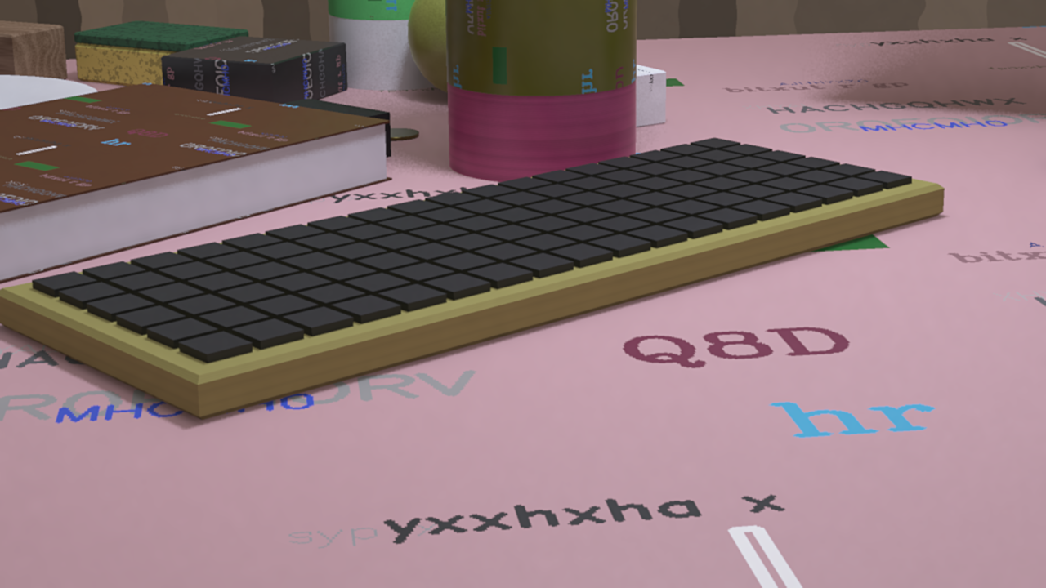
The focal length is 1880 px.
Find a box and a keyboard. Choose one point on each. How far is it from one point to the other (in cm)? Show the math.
Box: pixel (261, 69), depth ≈ 100.3 cm
Keyboard: pixel (449, 269), depth ≈ 64.5 cm
Gap in the image plane ≈ 16.0 cm
Depth gap = 100.3 - 64.5 = 35.8 cm
Distance = √(gap in the image plane² + depth gap²) = √(16.0² + 35.8²) = 39.2 cm
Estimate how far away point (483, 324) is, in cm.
61.8
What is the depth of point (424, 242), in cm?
68.2
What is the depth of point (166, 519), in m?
0.48
